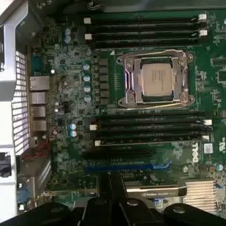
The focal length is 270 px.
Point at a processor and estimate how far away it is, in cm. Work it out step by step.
Location: (157, 78)
Edge pixels: (156, 63), (157, 96)
Size in pixels = sqrt((157 - 156)**2 + (96 - 63)**2) = 33 px
Actual size ~ 4.2 cm
Distance = focal length * actual size / size in pixels = 270 * 4.2 / 33 = 34.4 cm
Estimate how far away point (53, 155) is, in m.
0.360
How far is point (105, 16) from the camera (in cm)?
35.5
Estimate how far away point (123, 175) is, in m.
0.325
